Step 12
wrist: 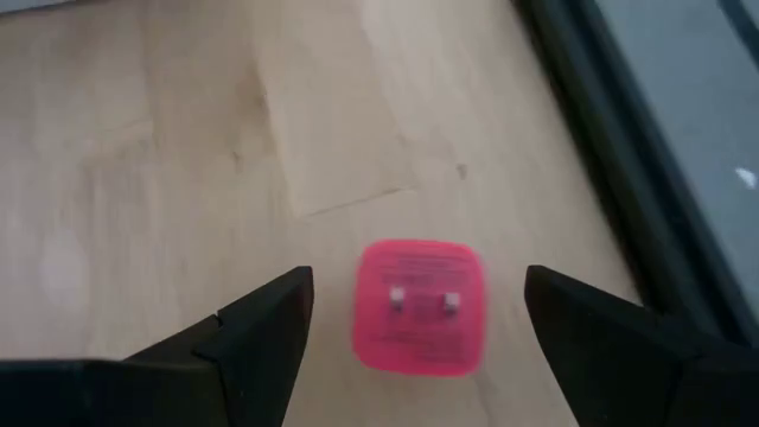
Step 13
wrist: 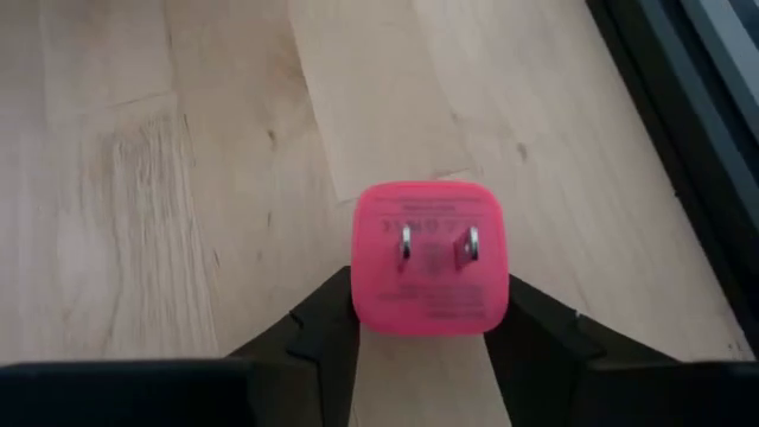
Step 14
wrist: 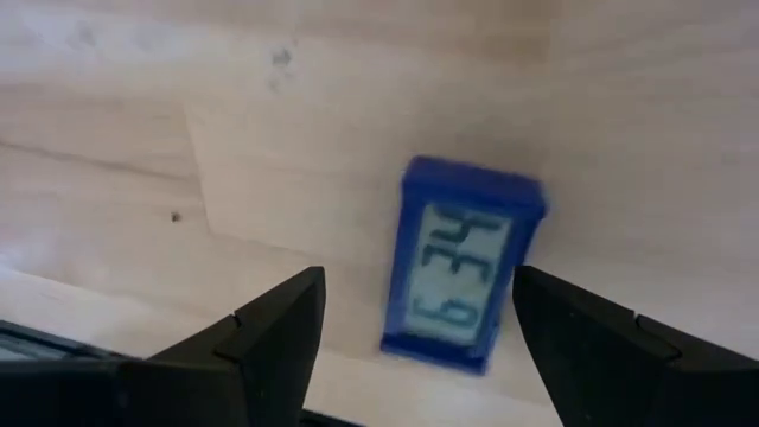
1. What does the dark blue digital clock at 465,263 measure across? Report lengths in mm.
31 mm.
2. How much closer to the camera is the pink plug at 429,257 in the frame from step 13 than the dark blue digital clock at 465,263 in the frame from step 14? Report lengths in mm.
21 mm.
